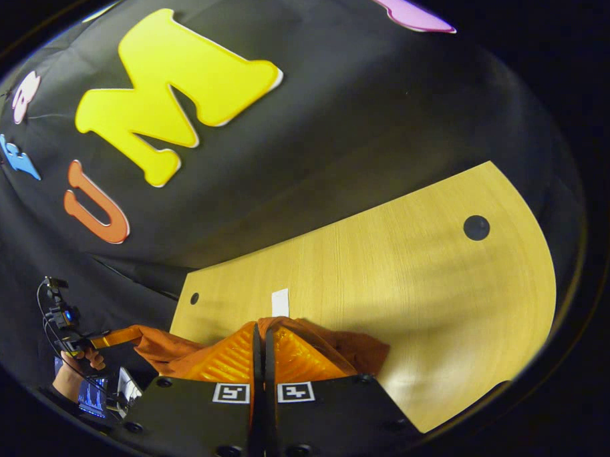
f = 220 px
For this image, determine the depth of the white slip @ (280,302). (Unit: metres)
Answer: roughly 0.475 m
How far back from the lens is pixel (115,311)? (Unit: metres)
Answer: roughly 0.613 m
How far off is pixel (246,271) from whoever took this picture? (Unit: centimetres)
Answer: roughly 61.0 cm
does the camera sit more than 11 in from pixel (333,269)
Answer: yes
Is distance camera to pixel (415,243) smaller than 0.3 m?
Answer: no
